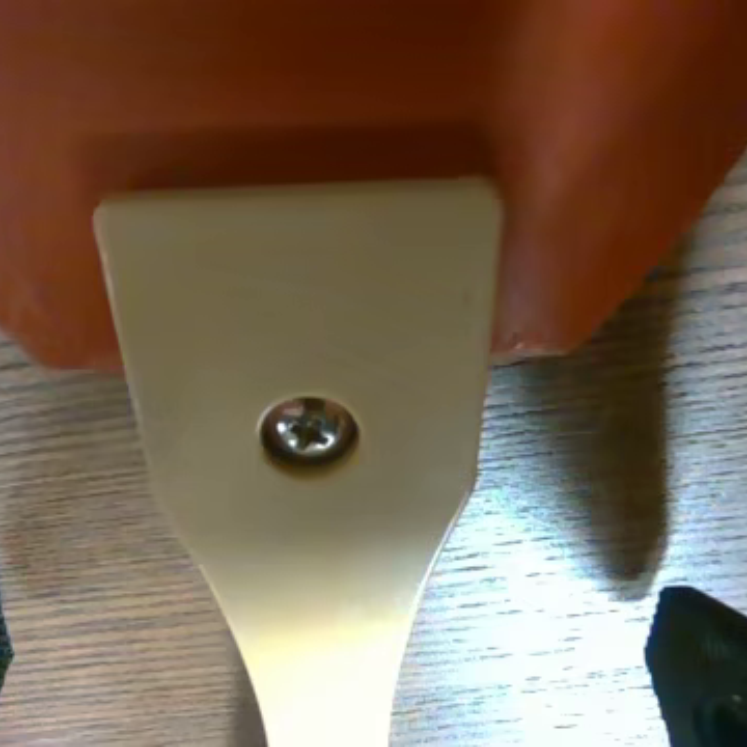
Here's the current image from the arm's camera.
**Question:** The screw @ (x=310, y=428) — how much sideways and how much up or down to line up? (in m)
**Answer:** left by 0.001 m, up by 0.038 m

